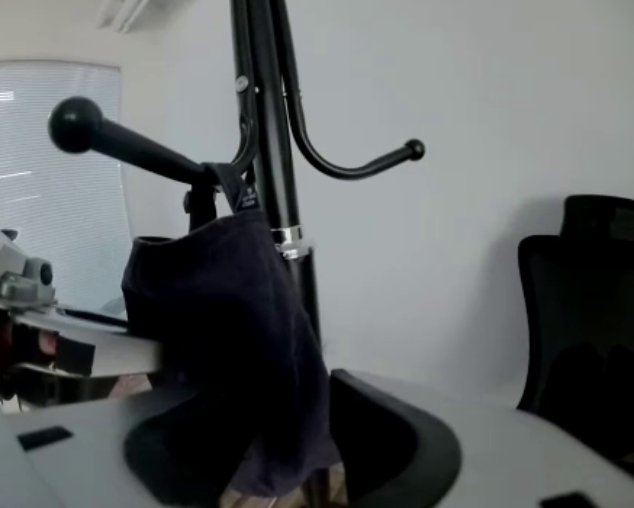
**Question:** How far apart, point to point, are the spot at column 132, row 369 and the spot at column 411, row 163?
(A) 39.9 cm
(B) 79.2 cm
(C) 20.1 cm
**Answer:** B

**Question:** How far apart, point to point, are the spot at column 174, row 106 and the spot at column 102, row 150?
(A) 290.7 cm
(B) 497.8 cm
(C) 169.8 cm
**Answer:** C

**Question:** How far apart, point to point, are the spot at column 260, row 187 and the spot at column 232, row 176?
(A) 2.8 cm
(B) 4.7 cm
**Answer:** B

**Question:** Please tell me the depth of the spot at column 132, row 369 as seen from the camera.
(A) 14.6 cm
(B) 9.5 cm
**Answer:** B

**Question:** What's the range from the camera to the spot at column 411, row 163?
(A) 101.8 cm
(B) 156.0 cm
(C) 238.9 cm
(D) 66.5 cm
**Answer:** D

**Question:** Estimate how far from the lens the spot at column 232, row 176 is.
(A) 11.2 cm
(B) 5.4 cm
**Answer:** A

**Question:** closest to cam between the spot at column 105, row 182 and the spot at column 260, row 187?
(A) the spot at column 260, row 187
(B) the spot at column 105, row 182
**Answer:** A

